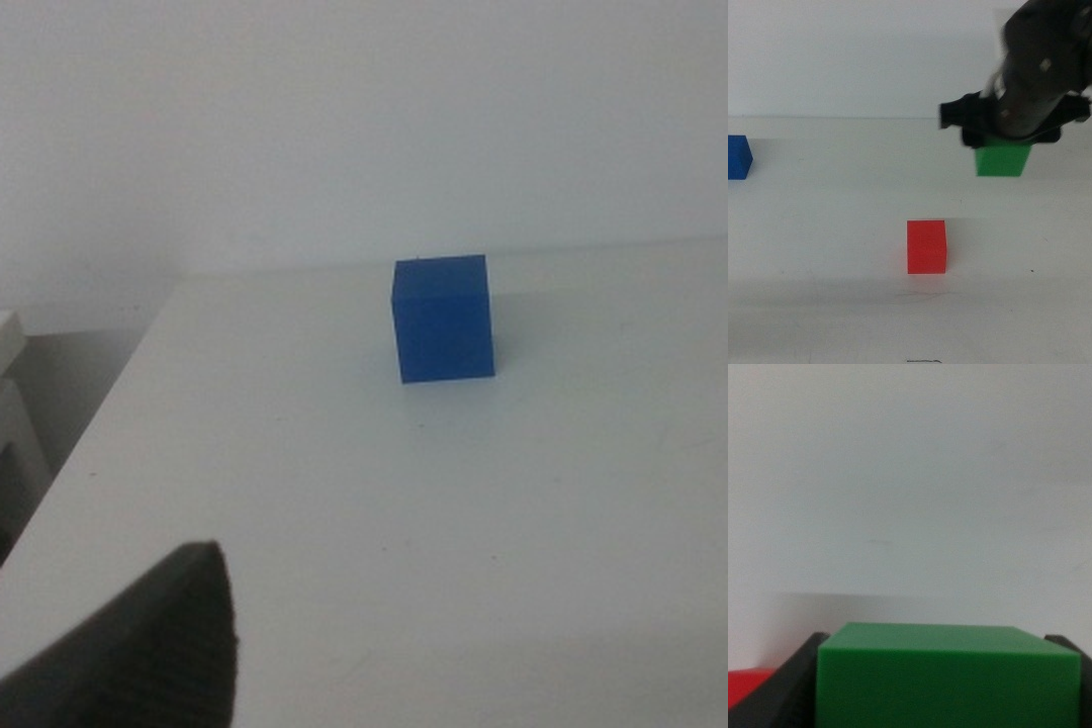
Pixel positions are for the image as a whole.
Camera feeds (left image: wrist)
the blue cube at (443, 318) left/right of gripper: left
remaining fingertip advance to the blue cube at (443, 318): 13.7in
